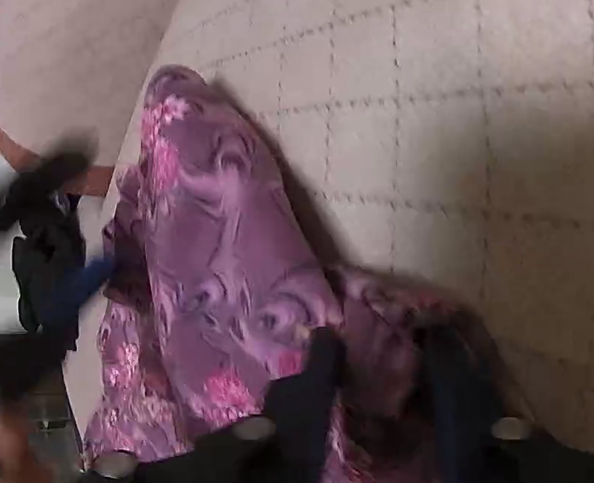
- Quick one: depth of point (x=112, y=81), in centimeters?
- approx. 44.8 centimeters
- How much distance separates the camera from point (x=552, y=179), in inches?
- approx. 3.5 inches
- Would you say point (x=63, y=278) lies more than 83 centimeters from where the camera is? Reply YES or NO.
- NO
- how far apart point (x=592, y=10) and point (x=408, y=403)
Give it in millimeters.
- approx. 109 millimeters
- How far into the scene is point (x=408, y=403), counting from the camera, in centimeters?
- approx. 11.2 centimeters
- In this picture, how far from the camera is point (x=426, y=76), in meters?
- approx. 0.120 meters
